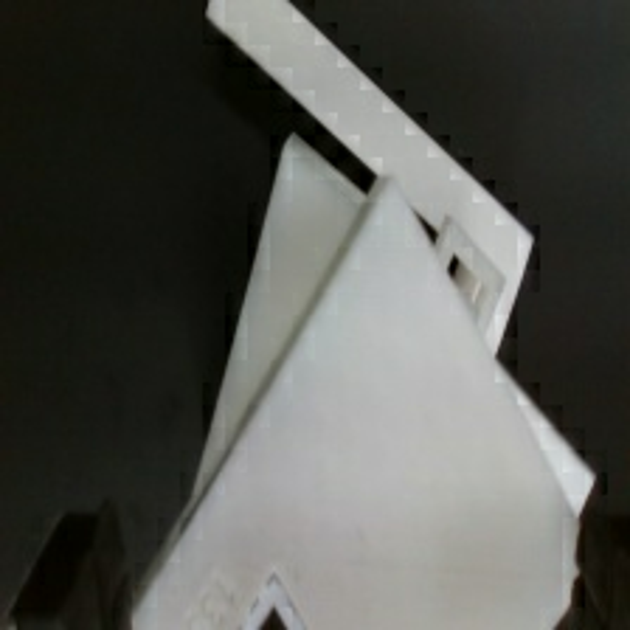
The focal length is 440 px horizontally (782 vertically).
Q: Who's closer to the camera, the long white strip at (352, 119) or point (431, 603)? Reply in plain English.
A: The nearer one is point (431, 603).
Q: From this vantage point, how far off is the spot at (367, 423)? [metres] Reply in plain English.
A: Its depth is about 0.093 m.
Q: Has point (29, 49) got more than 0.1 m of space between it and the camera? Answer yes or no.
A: Yes
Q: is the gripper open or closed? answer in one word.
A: open
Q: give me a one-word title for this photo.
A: panels
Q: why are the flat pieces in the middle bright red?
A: they're actually white or light grey, not red.
